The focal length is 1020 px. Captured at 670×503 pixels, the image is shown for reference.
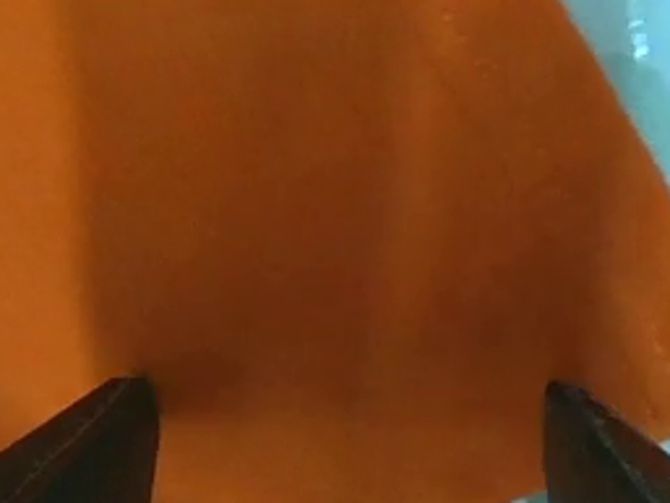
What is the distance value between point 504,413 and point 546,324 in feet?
0.054

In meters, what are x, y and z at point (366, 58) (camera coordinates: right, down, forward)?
(0.004, -0.024, 0.127)

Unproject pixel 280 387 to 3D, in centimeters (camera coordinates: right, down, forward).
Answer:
(-0.8, 2.0, 15.1)

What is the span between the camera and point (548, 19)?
0.123 metres

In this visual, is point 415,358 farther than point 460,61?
Yes

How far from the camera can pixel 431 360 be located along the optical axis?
0.486 feet

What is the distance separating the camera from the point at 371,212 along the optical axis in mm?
138

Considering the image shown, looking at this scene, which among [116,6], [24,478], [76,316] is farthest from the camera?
[76,316]

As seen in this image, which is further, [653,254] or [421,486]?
[421,486]

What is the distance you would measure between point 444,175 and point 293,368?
3.7 cm

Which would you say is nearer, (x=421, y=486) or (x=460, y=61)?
(x=460, y=61)

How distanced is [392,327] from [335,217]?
1.9 cm

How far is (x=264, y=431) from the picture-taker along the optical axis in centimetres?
15.5

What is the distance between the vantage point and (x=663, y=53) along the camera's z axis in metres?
0.126

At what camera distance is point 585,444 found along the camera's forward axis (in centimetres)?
11.6

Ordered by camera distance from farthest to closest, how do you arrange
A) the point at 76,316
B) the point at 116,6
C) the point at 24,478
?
the point at 76,316 > the point at 116,6 > the point at 24,478

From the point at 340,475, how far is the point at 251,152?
5.5 centimetres

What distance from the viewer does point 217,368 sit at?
5.92 inches

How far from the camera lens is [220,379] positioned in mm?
151

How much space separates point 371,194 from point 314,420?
0.126ft

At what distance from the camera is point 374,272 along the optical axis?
0.142m

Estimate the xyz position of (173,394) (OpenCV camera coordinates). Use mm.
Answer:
(-24, 21, 153)
